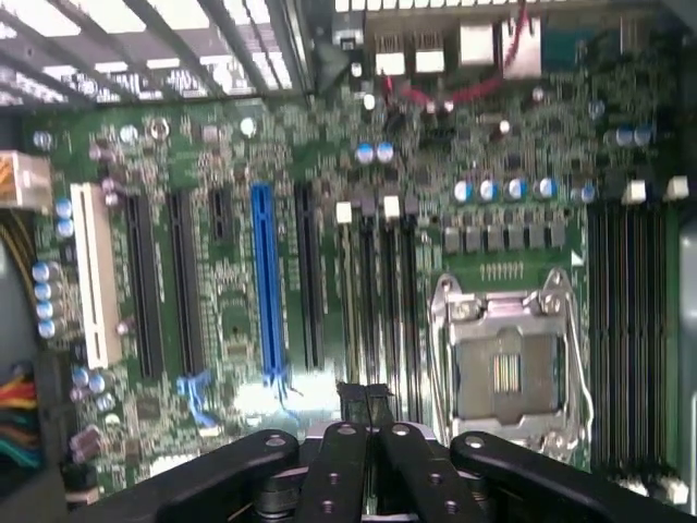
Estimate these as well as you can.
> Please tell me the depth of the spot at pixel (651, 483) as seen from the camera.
The spot at pixel (651, 483) sits about 20.9 cm away.
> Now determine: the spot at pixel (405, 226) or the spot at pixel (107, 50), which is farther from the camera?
My answer is the spot at pixel (405, 226).
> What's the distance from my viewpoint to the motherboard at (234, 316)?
The depth is 21.3 cm.
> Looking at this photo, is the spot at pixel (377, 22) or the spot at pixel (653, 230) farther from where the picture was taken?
The more distant is the spot at pixel (653, 230).
